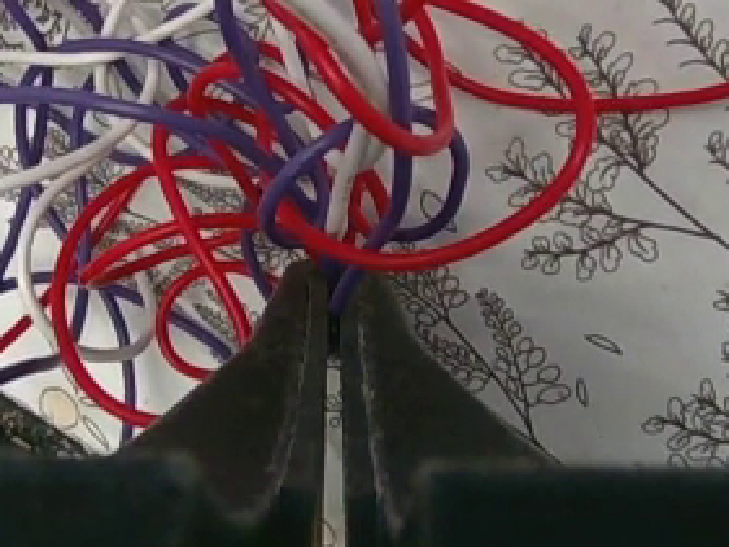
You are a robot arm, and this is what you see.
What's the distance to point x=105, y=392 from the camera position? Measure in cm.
16.8 cm
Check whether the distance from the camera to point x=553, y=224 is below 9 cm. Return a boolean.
false
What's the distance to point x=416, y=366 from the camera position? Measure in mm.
104 mm
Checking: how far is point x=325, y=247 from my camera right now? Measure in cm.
12.8 cm
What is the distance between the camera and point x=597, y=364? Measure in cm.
14.4 cm
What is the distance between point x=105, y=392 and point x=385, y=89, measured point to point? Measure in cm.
8.3 cm
